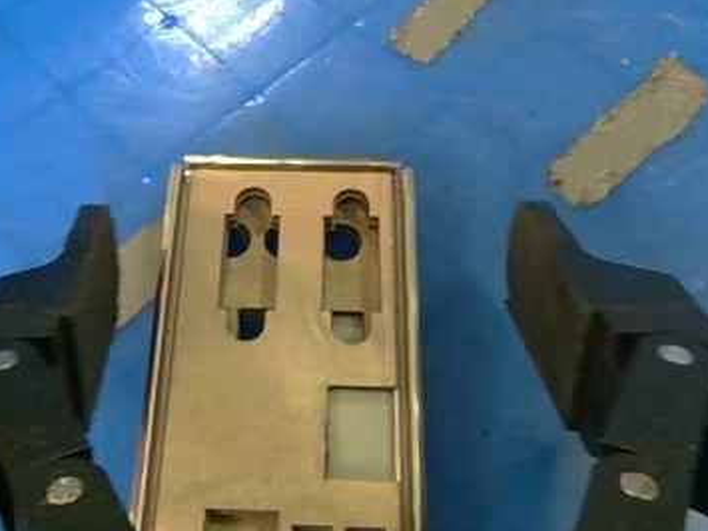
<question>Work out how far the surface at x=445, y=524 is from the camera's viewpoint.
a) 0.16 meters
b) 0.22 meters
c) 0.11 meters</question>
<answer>a</answer>
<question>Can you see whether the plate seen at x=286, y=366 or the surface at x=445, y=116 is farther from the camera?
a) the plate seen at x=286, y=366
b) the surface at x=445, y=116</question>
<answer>b</answer>
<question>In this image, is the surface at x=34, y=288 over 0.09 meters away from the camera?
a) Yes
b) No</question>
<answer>a</answer>
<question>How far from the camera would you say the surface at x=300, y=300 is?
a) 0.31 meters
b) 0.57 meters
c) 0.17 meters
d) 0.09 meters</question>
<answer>c</answer>
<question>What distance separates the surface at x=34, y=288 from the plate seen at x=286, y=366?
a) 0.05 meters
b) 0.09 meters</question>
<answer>a</answer>
